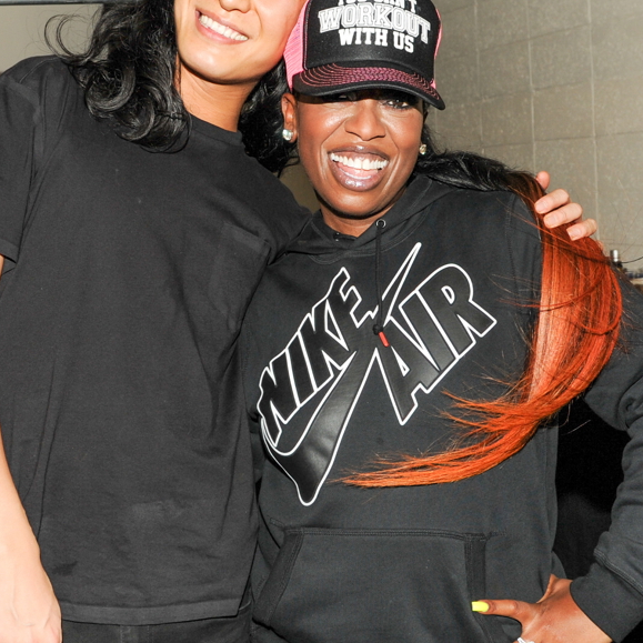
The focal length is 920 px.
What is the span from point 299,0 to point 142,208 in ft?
1.34

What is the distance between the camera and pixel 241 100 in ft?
4.55

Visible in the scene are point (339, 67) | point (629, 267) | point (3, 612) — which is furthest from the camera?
point (629, 267)

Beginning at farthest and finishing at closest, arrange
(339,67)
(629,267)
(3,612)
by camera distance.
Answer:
(629,267) > (339,67) > (3,612)

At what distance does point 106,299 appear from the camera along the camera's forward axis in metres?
1.13

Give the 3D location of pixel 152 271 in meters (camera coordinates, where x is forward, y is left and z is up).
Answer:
(1.15, 0.21, 0.06)

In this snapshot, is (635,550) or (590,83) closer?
(635,550)

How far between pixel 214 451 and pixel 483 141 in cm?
359

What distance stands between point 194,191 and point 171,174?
0.04m

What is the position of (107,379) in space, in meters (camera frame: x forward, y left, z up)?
(1.12, 0.26, -0.07)

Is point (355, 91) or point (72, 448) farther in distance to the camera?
point (355, 91)

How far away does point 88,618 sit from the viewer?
1.11 m

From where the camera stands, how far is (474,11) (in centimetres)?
442

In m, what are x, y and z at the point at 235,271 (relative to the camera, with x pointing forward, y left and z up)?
(1.26, 0.12, 0.07)

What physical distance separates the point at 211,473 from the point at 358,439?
19cm

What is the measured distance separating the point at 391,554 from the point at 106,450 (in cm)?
38

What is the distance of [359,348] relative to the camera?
4.08ft

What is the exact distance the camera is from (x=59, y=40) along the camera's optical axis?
1329 mm

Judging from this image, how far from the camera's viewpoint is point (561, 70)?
386cm

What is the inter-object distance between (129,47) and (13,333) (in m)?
0.47

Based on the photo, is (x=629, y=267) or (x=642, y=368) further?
(x=629, y=267)

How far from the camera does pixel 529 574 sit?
1.18 metres

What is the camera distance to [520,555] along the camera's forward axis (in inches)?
46.3
